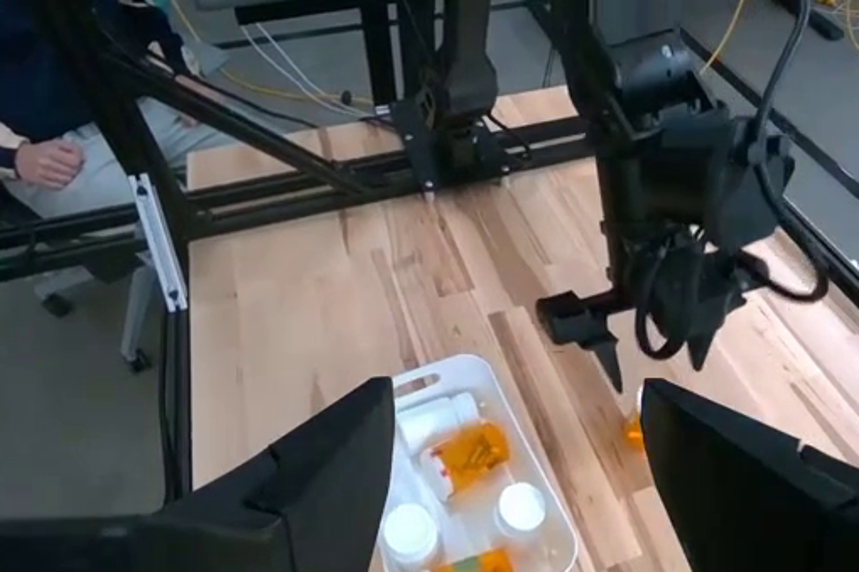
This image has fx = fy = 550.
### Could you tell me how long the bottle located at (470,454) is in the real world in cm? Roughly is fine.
8 centimetres

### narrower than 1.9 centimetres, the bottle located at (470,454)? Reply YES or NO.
NO

